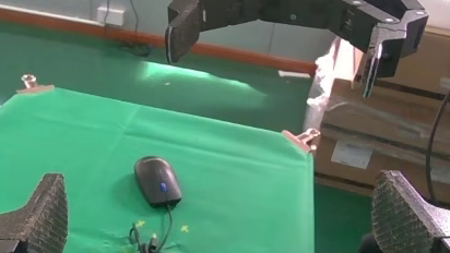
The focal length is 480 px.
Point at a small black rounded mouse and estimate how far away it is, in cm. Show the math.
Position in the image: (157, 181)
Edges: (139, 189), (175, 175)
Size in the image = √((175 − 139)² + (189 − 175)²) = 39 px
Actual size ≈ 5.8 cm
Distance = focal length × actual size ÷ size in the image = 480 × 5.8 ÷ 39 = 71.4 cm
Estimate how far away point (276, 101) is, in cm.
276.6
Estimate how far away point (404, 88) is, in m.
1.73
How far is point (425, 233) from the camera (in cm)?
12.2
